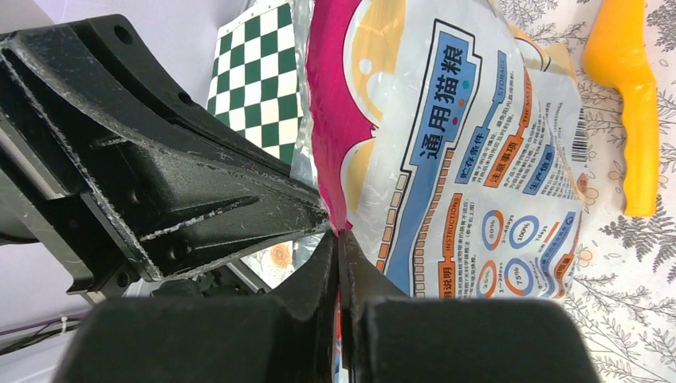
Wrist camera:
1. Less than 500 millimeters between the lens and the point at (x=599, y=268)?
yep
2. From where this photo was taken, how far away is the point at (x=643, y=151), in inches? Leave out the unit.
11.4
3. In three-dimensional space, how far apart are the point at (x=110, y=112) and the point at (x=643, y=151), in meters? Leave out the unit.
0.378
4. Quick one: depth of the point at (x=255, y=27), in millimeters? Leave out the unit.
570
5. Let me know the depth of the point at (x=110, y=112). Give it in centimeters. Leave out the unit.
11.1
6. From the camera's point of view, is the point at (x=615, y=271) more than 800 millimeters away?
nope
